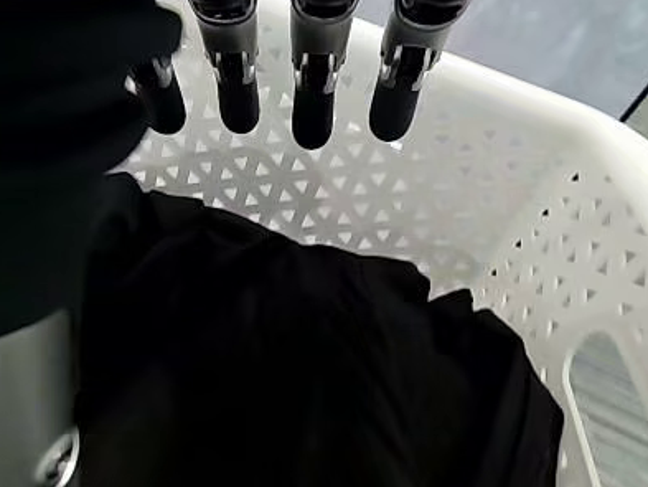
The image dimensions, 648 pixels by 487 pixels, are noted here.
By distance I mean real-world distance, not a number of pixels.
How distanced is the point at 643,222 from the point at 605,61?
30.7 cm

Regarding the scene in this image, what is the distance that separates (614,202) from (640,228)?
17mm

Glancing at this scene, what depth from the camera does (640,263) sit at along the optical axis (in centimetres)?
18.7

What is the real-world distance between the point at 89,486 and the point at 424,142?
0.180 m

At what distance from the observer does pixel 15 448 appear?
59 millimetres

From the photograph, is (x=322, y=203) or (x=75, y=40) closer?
(x=75, y=40)

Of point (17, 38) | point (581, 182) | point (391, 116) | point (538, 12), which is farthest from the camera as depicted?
point (538, 12)

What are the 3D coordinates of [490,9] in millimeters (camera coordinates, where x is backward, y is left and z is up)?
(-436, -131, 187)

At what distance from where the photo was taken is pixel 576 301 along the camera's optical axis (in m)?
0.204

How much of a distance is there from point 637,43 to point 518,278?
1.003 ft

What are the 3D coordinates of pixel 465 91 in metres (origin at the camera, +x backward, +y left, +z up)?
(-0.219, -0.056, 0.061)

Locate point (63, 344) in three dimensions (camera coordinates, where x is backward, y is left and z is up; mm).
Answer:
(-62, 32, -12)

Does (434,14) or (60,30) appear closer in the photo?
(60,30)

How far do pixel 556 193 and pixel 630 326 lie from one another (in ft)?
0.230

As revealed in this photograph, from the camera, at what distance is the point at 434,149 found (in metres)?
0.232

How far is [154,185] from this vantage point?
0.798 ft

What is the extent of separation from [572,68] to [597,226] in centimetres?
29.2

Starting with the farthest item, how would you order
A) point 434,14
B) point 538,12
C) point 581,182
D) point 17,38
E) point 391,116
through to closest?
1. point 538,12
2. point 581,182
3. point 391,116
4. point 434,14
5. point 17,38

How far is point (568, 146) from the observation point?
227 millimetres

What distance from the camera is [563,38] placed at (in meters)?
0.439

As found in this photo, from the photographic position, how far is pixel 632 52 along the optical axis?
0.437 meters

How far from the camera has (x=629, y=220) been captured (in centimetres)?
19.7
